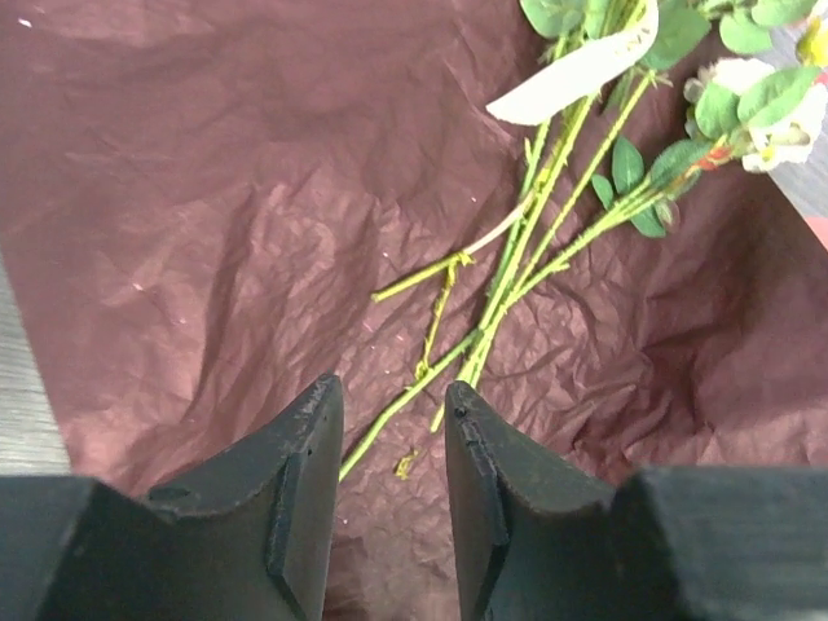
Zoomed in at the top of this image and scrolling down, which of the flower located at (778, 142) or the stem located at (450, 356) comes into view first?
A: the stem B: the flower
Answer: B
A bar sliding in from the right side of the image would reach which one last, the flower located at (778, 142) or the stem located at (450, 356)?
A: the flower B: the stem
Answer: B
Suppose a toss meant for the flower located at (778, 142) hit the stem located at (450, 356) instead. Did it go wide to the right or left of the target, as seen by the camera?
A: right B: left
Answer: B
